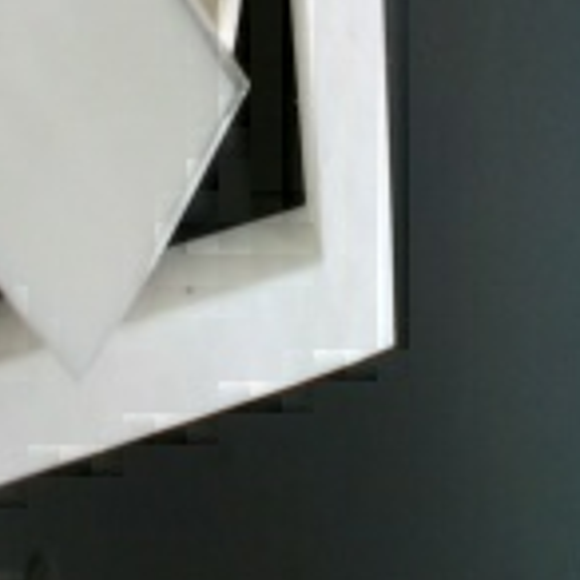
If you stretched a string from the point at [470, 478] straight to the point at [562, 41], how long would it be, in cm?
9.2 cm
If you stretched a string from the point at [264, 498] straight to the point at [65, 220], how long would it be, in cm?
13.8 cm
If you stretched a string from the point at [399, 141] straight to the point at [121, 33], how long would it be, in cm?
12.4 cm
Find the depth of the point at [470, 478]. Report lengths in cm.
23.3 cm
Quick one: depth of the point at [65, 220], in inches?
3.7 in
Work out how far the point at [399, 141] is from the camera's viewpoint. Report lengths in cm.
20.1 cm
